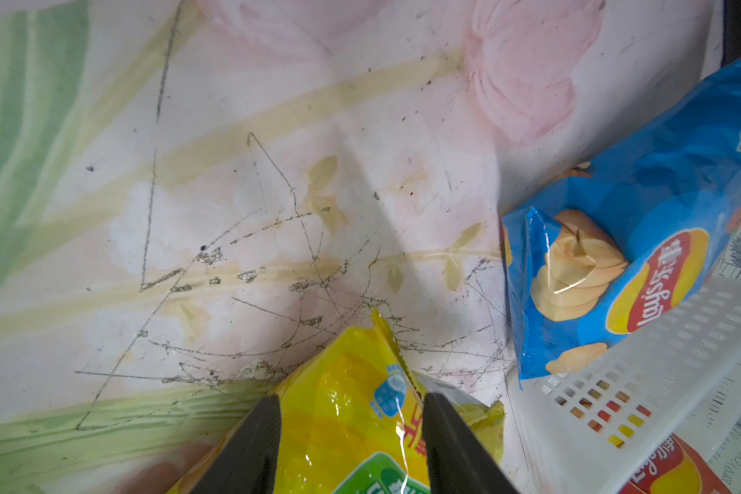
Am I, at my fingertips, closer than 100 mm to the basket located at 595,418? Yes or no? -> No.
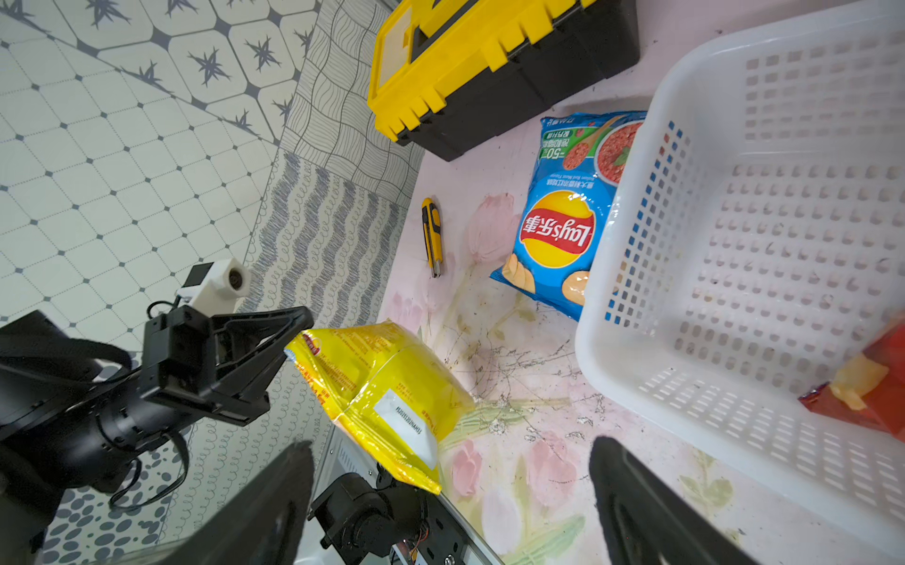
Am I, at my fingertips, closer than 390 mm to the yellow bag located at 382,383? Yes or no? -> Yes.
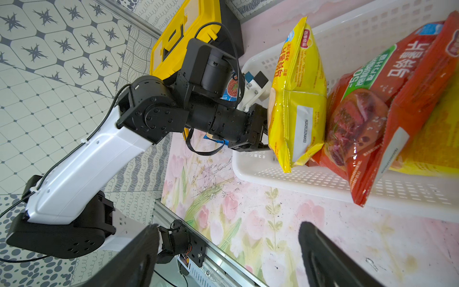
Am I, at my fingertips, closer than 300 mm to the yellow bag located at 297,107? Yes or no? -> Yes.
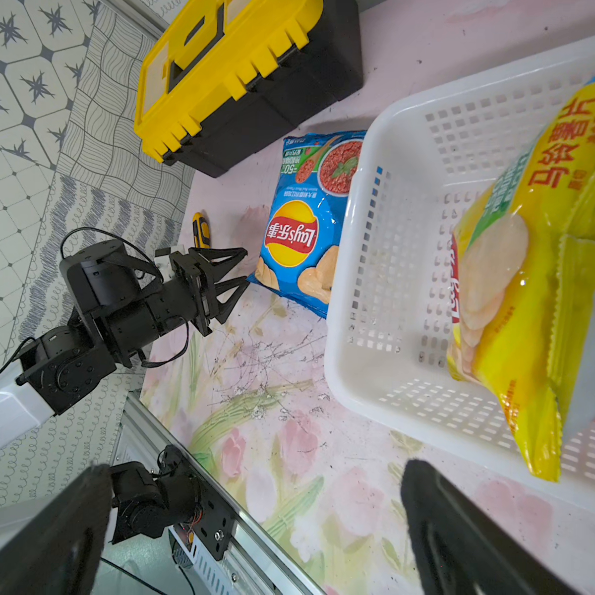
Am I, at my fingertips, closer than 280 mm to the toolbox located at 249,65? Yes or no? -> No.
